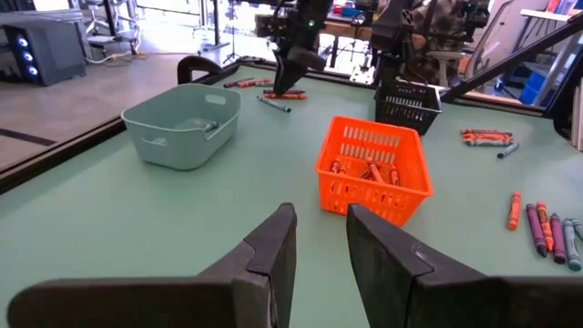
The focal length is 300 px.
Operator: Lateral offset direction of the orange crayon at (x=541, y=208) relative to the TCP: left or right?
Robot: Right, as far as I can tell.
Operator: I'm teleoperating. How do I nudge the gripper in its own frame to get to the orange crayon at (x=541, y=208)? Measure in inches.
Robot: You'd move 11.9 inches right, 4.7 inches down and 9.2 inches forward.
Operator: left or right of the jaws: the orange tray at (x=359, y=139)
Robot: For the orange tray, it's right.
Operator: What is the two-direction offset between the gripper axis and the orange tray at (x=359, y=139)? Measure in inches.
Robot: Aligning the claw with the orange tray at (x=359, y=139) in the gripper's own frame takes 3.2 inches right and 2.0 inches down.
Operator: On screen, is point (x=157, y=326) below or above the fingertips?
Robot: Point (x=157, y=326) appears below the fingertips in the picture.
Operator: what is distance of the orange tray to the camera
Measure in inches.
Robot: Maybe 16.5 inches.
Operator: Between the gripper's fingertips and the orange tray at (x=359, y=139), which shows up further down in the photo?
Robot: In the photo, the gripper's fingertips appear further down.
